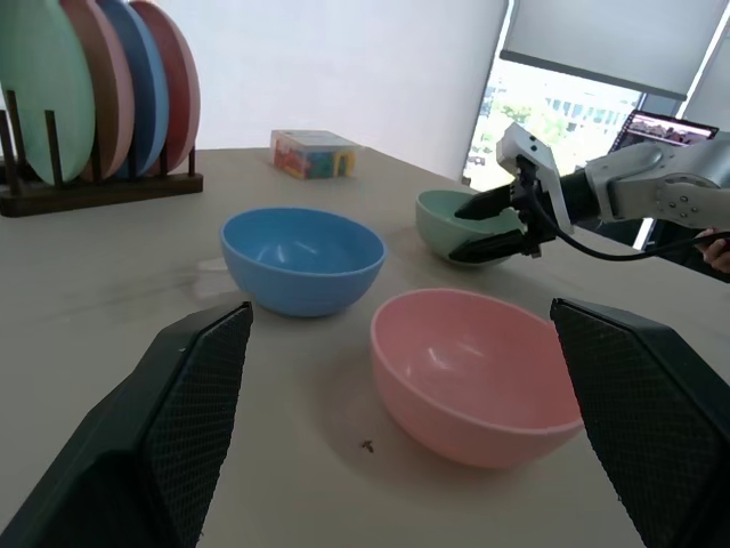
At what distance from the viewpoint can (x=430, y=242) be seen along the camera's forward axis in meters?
0.497

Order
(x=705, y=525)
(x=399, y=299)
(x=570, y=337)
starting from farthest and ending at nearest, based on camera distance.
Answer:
(x=399, y=299) > (x=570, y=337) > (x=705, y=525)

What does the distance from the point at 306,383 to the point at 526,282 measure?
0.971ft

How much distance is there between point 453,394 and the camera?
0.297 meters

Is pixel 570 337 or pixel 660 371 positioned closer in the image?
pixel 660 371

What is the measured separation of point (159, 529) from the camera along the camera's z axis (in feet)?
0.203

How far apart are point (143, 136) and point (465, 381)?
0.447m

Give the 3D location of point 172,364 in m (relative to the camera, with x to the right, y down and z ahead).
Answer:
(-0.029, 0.013, 0.068)

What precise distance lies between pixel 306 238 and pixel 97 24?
0.969 ft

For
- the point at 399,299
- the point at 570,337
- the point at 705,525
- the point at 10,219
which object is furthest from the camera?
the point at 10,219

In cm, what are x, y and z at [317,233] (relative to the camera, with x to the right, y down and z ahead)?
(-4.6, -4.2, 43.3)

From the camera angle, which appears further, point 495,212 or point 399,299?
point 495,212

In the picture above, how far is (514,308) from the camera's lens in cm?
31.4

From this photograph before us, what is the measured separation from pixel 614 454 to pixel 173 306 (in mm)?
334

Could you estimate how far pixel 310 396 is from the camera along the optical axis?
0.282 meters

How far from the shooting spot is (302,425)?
0.262m

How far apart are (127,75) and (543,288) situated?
49.1 cm

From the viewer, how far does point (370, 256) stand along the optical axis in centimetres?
38.8

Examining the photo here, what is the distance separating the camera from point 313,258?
16.79 inches

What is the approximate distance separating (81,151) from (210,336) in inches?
20.00

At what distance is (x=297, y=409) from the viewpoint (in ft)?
0.893

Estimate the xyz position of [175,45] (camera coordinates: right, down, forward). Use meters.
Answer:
(-0.208, -0.254, 0.486)

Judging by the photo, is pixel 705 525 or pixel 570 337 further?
pixel 570 337
